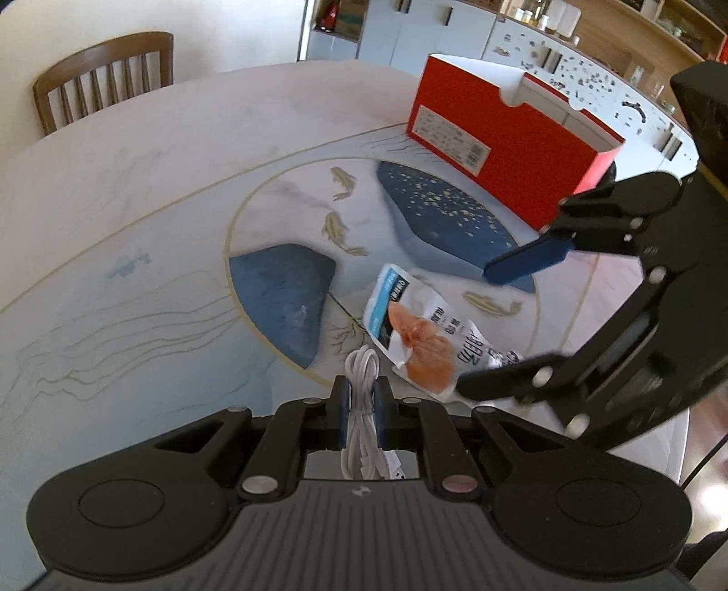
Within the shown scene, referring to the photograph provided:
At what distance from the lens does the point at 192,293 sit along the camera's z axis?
195 mm

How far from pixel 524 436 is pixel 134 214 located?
28.8cm

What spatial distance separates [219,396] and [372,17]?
2761 mm

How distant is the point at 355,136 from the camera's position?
13.70 inches

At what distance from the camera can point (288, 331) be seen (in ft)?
0.636

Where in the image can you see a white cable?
(363, 409)

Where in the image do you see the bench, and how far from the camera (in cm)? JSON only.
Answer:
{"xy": [159, 182], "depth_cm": 24.9}

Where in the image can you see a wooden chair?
[106,61]

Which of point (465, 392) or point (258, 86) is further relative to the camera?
point (258, 86)

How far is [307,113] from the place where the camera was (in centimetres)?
36.6

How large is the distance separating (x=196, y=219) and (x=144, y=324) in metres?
0.095

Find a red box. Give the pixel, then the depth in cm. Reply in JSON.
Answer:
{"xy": [505, 155], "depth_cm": 29.6}

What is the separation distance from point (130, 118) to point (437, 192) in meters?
0.387

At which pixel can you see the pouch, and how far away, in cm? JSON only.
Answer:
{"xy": [423, 334], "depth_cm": 18.7}

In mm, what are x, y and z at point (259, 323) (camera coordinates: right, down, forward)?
(-59, 12, 193)

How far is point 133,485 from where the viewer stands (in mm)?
48

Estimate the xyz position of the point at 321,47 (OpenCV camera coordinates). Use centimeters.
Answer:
(-33.9, -222.6, 233.6)

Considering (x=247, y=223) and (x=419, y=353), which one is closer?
(x=419, y=353)

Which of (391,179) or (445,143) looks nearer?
(391,179)

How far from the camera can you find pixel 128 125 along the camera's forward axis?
0.300m

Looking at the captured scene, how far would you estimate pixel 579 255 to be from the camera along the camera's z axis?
1.018 feet

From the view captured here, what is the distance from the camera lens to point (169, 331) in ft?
0.579
